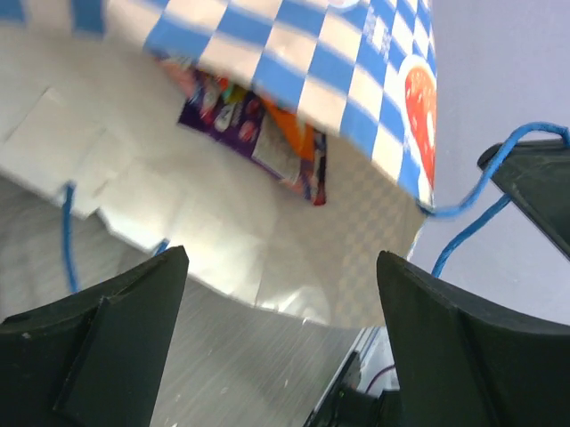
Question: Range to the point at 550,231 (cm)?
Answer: Around 16.4 cm.

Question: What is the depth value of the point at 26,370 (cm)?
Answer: Around 5.8 cm.

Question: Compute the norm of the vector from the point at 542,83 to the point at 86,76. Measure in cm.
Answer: Around 61.0 cm.

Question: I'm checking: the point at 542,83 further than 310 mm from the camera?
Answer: Yes.

